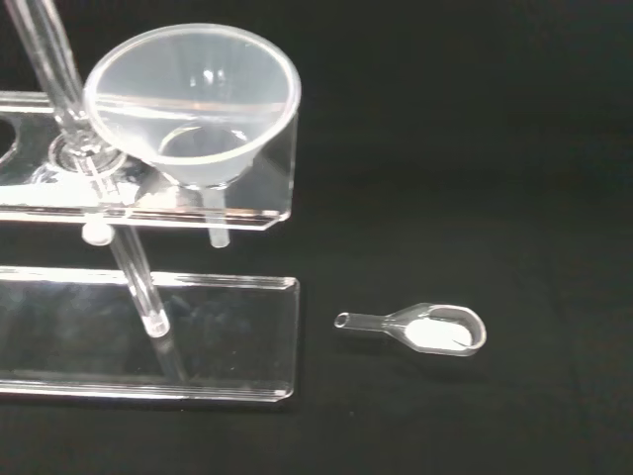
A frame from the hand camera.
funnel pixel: 193,99
